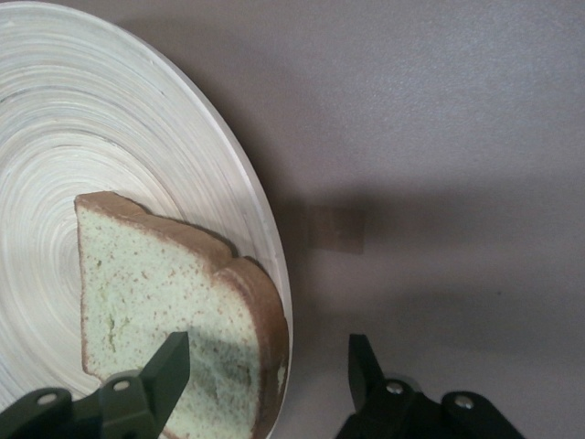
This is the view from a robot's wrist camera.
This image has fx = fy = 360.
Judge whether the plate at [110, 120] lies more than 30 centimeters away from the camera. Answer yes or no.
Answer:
no
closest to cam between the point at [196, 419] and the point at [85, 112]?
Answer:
the point at [196, 419]
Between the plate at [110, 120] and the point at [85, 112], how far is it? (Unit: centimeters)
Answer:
1.8 centimeters
